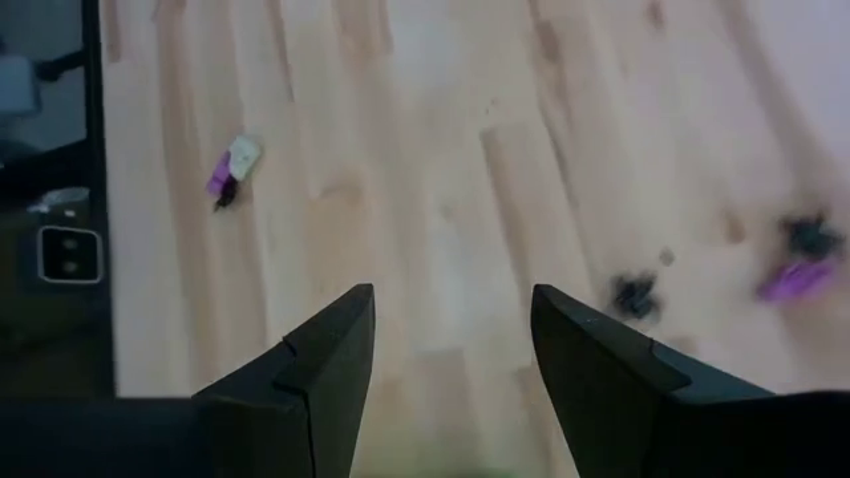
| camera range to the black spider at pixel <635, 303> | 248mm |
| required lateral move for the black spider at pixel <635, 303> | Right |
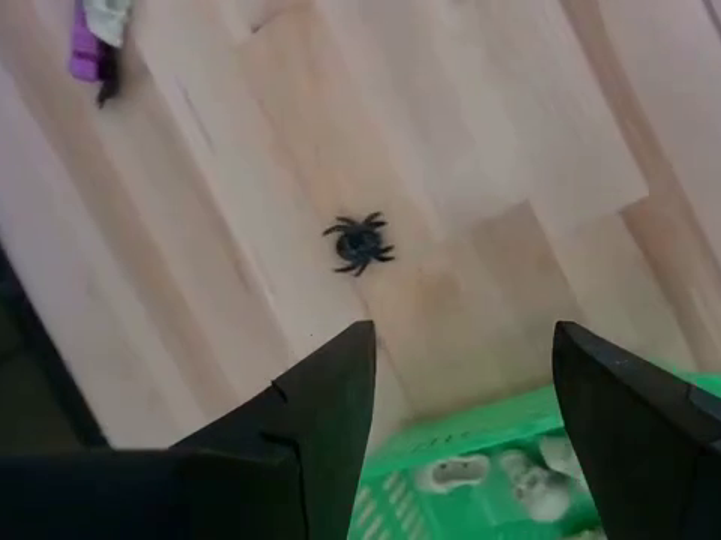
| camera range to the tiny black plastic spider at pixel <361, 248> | 222mm |
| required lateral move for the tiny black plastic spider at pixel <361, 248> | Left |
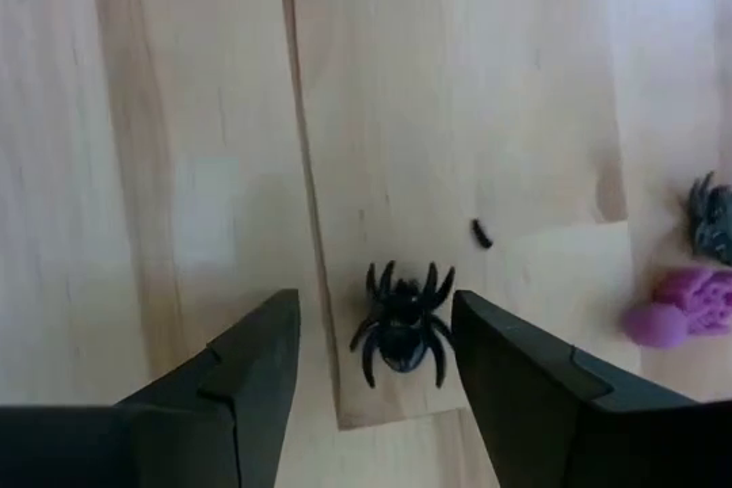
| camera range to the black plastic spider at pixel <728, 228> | 122mm |
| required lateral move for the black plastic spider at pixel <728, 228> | Right |
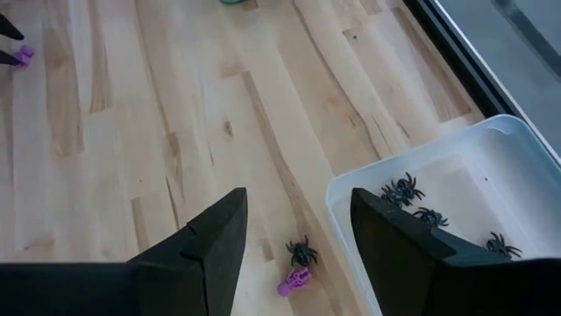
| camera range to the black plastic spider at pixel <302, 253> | 275mm |
